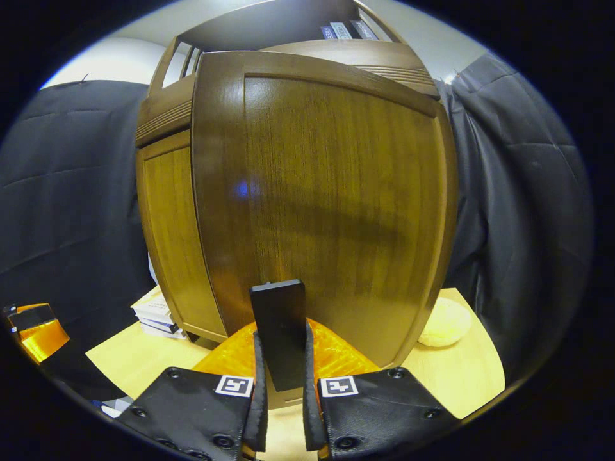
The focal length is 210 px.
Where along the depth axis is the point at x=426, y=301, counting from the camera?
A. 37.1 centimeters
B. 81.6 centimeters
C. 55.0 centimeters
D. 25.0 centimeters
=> D
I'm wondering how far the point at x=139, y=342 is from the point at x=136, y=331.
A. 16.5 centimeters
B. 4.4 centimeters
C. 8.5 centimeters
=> C
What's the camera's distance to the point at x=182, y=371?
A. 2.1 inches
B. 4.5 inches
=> A
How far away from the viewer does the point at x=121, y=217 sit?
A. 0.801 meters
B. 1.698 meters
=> A
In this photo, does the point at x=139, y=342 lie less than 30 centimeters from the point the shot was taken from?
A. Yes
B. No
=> B
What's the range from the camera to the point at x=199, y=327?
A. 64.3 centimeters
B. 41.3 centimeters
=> B
